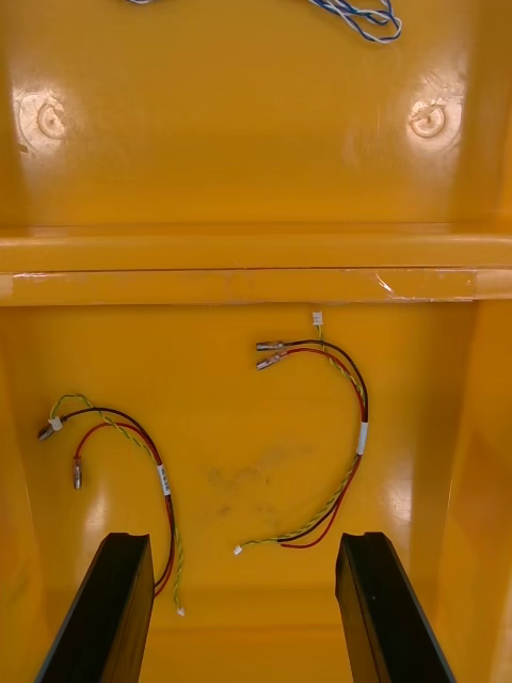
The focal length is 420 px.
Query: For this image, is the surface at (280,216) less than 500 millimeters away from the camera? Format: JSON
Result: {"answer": true}
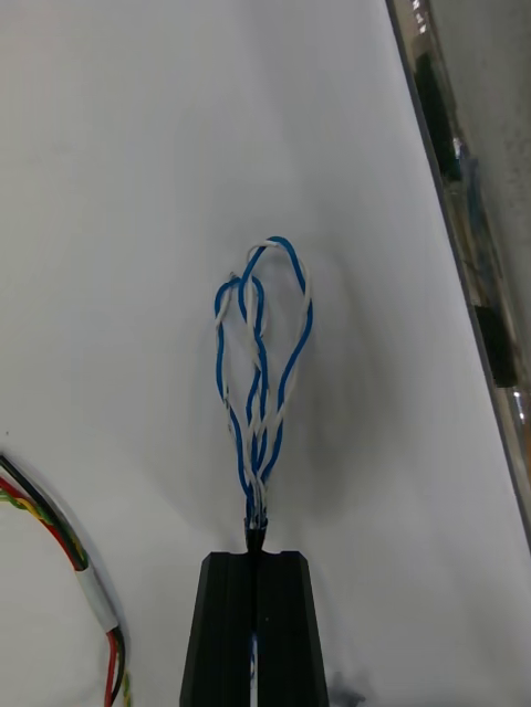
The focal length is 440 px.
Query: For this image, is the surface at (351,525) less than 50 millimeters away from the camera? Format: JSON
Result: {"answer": false}
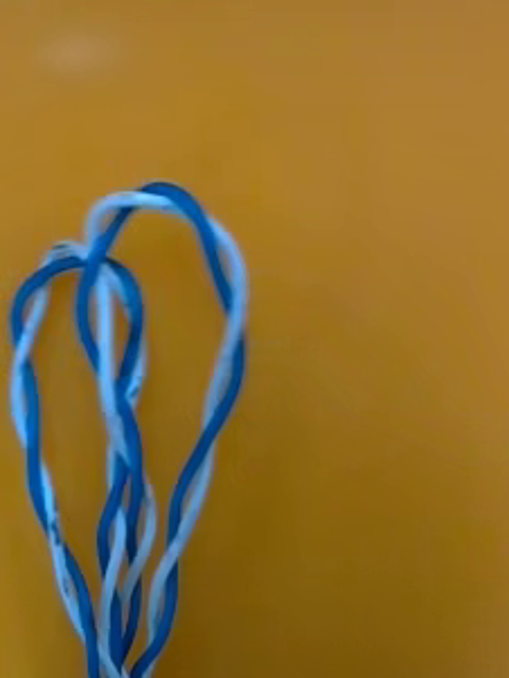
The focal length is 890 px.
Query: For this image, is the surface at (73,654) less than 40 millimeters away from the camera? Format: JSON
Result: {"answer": false}
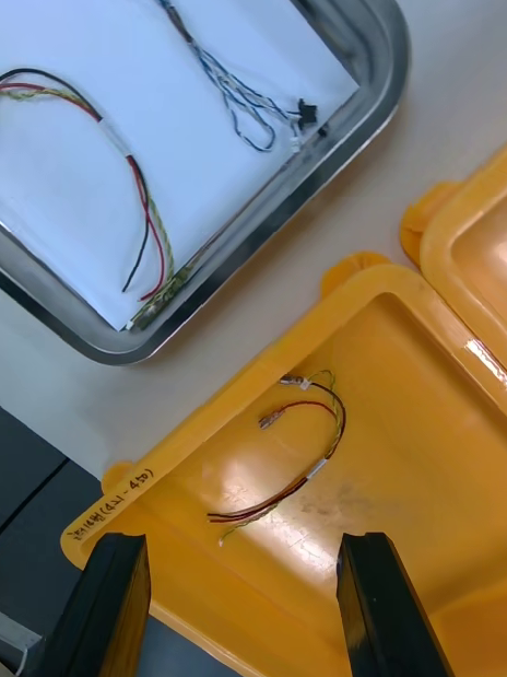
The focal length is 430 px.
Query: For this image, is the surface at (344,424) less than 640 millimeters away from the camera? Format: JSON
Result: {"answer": true}
